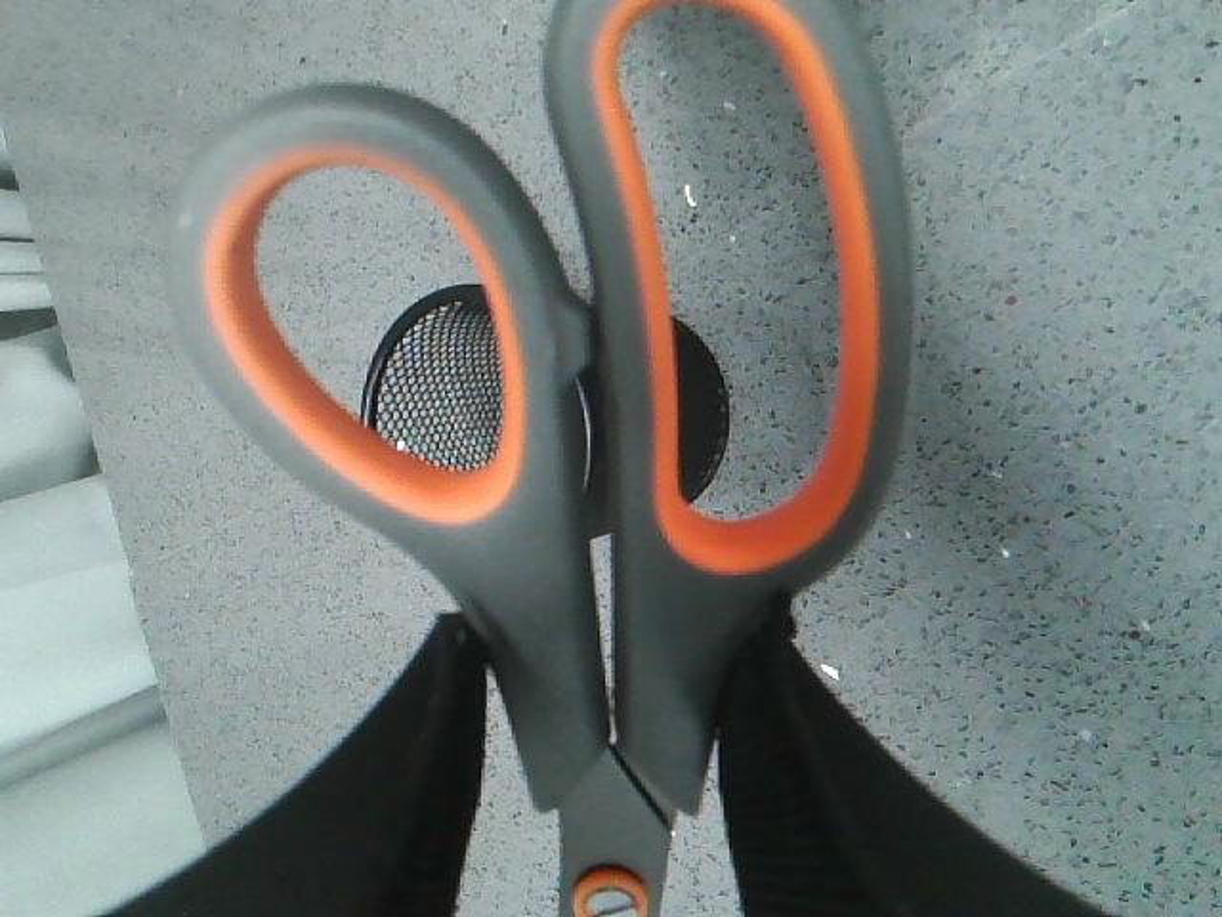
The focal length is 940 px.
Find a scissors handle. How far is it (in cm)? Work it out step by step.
Pixel: (499, 533)
Endpoints: (340, 505), (587, 309)
Size in the image = √((587 - 340)² + (505 - 309)²) = 315 px
Physical size ≈ 3.8 cm
Distance = focal length · physical size / size in the image = 940 · 3.8 / 315 = 11.3 cm
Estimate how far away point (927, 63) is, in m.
0.295
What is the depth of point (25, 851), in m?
0.458
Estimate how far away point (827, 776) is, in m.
0.080
